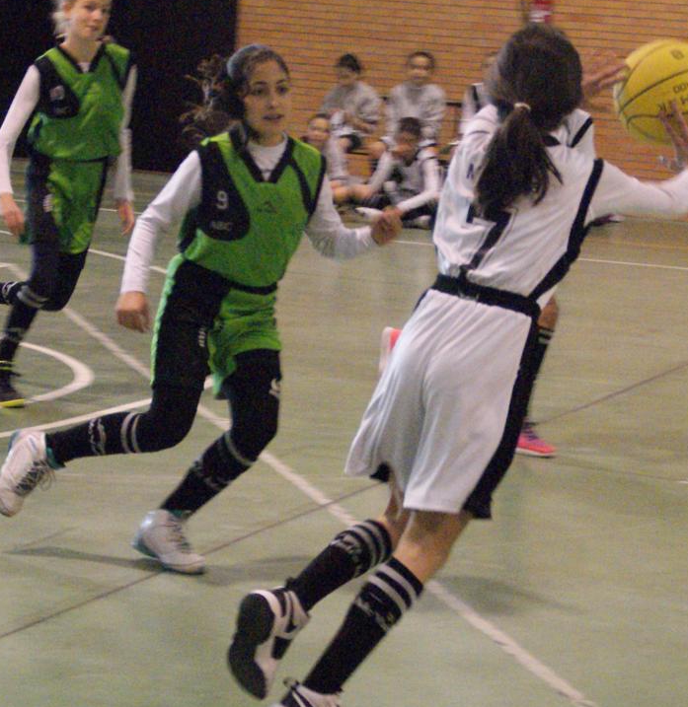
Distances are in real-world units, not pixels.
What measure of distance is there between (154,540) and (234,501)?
907 millimetres

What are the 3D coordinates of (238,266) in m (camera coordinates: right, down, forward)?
(-0.33, -0.27, 4.48)

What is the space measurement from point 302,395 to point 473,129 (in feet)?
12.8

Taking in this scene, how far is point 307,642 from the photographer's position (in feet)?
13.4

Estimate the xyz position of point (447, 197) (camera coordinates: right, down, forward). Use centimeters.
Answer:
(26, -38, 353)

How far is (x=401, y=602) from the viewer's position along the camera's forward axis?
3.29 meters

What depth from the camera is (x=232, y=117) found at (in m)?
4.53

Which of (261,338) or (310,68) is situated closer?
(261,338)

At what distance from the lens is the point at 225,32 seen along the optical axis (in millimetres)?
19475

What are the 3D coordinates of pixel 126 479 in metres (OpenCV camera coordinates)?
(-0.86, 0.50, 5.62)

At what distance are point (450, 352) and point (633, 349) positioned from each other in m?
5.96

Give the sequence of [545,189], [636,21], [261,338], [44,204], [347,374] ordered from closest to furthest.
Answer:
[545,189] → [261,338] → [44,204] → [347,374] → [636,21]

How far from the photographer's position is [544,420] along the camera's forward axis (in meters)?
7.10

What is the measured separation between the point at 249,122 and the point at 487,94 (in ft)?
3.76

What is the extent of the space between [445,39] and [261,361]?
14.6 m

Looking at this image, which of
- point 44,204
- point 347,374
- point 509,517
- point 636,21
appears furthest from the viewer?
point 636,21

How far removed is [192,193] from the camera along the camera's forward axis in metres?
4.40

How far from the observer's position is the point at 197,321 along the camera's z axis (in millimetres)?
4495

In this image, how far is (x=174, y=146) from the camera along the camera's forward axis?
19.9 meters

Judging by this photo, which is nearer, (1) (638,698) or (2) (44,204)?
(1) (638,698)

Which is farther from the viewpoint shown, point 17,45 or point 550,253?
point 17,45

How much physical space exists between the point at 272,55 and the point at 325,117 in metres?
11.8

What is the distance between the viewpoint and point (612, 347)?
29.9 ft
